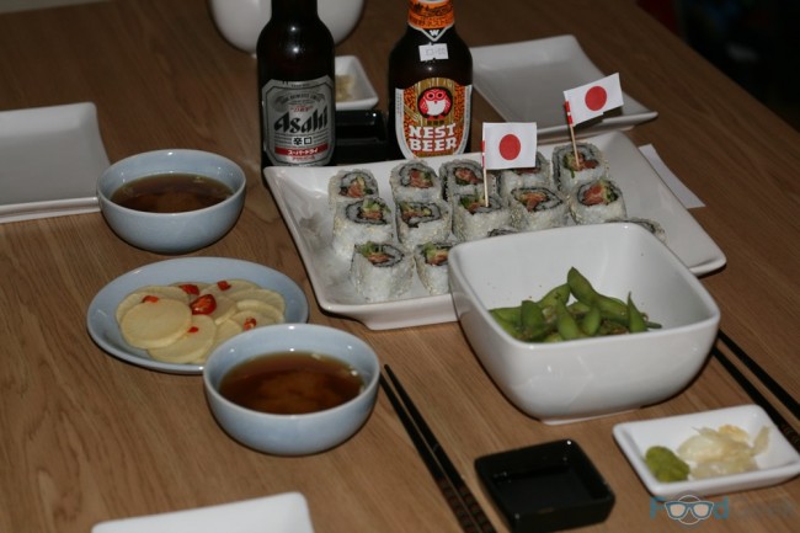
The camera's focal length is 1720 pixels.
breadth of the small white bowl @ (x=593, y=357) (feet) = 0.6
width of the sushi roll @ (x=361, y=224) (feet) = 0.1
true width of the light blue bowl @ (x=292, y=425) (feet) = 0.4
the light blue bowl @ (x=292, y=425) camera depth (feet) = 3.5
